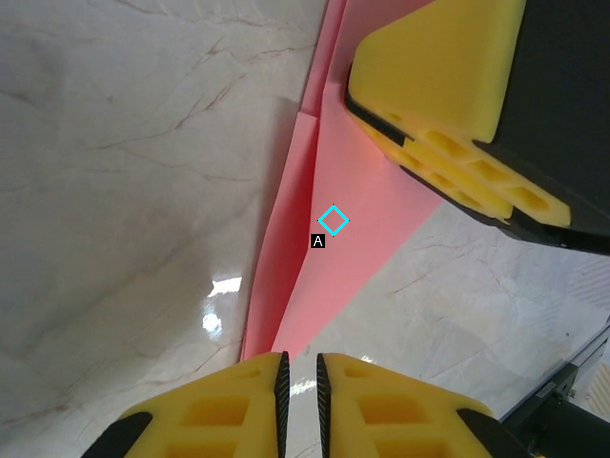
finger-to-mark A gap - 0.05 m.
